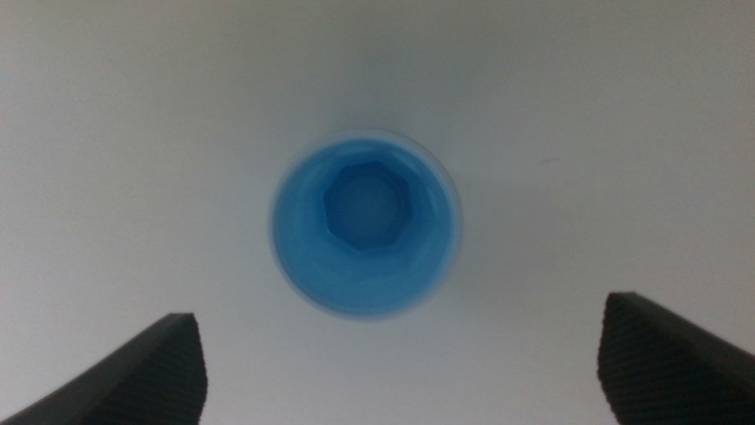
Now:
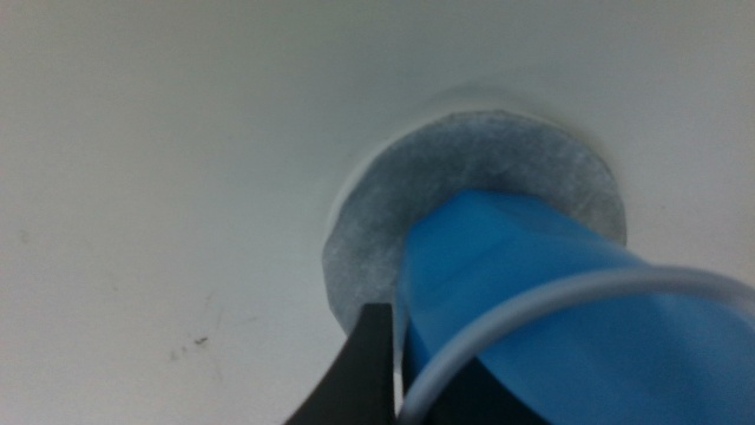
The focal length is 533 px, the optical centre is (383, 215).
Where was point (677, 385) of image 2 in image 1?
out of view
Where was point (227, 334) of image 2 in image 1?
out of view
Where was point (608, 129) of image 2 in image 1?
out of view
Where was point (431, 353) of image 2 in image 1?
on the gripper
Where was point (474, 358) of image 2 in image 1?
on the gripper
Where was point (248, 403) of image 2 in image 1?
out of view
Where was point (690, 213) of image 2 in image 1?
out of view
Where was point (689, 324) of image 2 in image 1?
out of view
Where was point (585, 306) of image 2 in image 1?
out of view
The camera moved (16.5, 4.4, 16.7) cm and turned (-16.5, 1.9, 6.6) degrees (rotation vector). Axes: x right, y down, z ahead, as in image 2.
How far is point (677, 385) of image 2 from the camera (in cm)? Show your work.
Same point in image 1: out of view, so can't triangulate
Depth by eye: about 16.7 cm
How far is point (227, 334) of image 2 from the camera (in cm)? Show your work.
Same point in image 1: out of view, so can't triangulate
Depth by eye: about 15.9 cm
